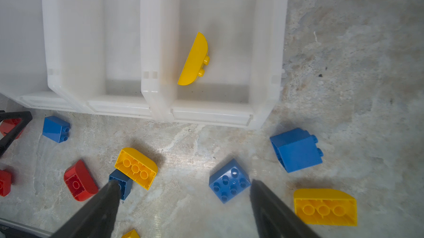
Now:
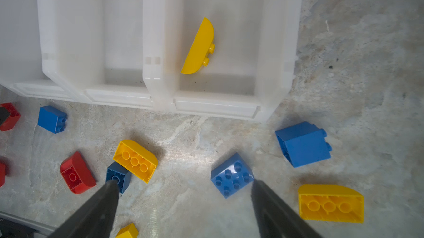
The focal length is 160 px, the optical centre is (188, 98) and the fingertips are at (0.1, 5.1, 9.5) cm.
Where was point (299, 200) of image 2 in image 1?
[294, 205]
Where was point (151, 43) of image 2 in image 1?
[149, 58]
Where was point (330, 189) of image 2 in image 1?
[324, 193]
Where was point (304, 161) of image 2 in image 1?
[297, 166]
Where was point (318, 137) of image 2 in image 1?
[310, 143]
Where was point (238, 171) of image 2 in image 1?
[235, 177]
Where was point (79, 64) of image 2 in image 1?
[82, 77]
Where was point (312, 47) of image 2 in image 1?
[302, 56]
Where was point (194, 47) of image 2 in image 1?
[189, 60]
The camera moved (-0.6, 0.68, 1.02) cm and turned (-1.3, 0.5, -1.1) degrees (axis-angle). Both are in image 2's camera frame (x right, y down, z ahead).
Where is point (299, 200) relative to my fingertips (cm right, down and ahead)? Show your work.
Same point in image 1: (294, 205)
Lens distortion: small, but non-square pixels can throw off triangulation
Estimated depth ~ 19.7 cm
Right of the camera ~ 13.7 cm
Down from the camera ~ 11.8 cm
From the fingertips = (right, down, depth) - fingertips = (13.7, 11.8, 19.7) - (0.1, 5.1, 9.5) = (13.6, 6.7, 10.2) cm
Between the fingers? no
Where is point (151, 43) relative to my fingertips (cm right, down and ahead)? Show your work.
Same point in image 1: (149, 58)
Lens distortion: small
With the camera's turn undone = (149, 58) rotated by (1.3, -0.5, 1.1) degrees = (148, 53)
Disparity in y = 53 - 43 = 10 px
Pixels from centre = 53 - 98 = -45 px
Depth = (focal length * move down - pixels from centre * move ahead) / disparity = (160 * 0.68 - (-45) * 1.02) / 10 = (108.8 - (-45.9)) / 10 = 154.7 / 10 = 15.5 cm
Right of the camera ~ -3.6 cm
Down from the camera ~ -4.9 cm
From the fingertips = (right, down, depth) - fingertips = (-3.6, -4.9, 15.5) - (0.1, 5.1, 9.5) = (-3.7, -10.0, 6.0) cm
Between the fingers? no
